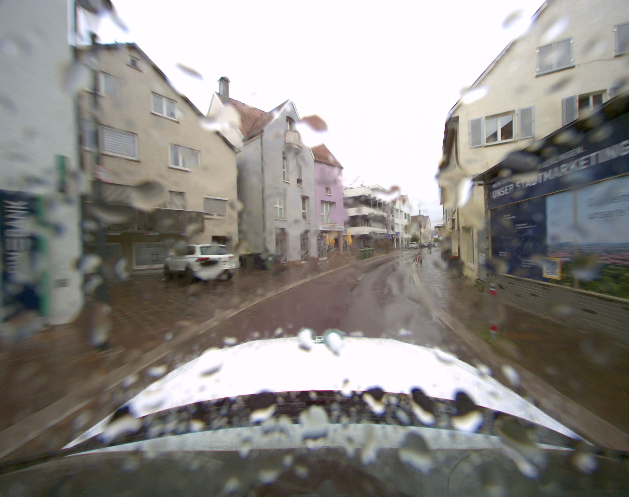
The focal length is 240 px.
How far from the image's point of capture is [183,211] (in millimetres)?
12351

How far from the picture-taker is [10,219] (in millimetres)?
4044

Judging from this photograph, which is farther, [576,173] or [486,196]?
[486,196]

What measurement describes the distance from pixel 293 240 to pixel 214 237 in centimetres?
567

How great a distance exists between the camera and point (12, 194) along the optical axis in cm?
411

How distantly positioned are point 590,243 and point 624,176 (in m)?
1.09

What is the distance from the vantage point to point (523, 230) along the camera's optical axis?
5.52 m

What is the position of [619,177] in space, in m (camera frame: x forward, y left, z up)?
(3.50, -4.46, 1.02)

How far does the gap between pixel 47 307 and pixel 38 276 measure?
59cm

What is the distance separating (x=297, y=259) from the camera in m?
18.8

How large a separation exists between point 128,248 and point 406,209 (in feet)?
227

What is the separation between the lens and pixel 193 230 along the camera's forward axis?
12728 millimetres

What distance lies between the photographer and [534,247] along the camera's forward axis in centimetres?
520

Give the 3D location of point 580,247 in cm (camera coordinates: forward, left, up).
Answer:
(414, -461, 0)

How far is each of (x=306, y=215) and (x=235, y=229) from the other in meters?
6.56

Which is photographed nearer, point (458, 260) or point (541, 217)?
point (541, 217)

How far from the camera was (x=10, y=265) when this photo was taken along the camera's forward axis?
13.2 ft

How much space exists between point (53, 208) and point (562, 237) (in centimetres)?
976

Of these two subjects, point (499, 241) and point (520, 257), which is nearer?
point (520, 257)

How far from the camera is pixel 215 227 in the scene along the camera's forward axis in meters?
15.5

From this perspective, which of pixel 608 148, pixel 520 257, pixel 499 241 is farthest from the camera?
pixel 499 241

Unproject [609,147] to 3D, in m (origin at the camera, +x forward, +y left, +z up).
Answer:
(3.57, -4.41, 1.49)

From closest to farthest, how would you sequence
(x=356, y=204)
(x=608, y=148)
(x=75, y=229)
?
(x=608, y=148), (x=75, y=229), (x=356, y=204)
